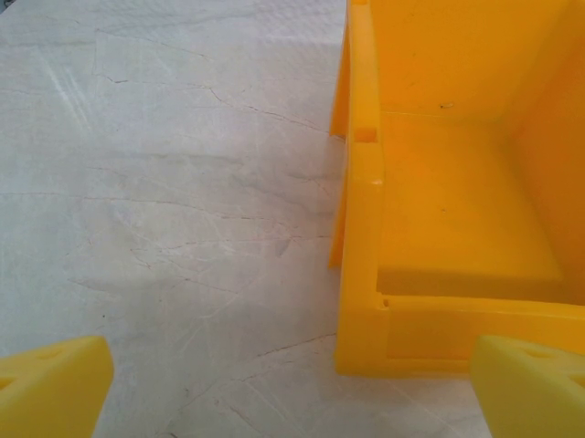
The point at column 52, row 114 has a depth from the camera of 229 millimeters.
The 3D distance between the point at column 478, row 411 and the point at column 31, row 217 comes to 221 millimeters.
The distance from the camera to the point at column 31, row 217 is 181 millimeters.
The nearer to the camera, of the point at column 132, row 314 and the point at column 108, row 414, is the point at column 108, row 414.
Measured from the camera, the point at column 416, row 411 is 134 millimeters away.
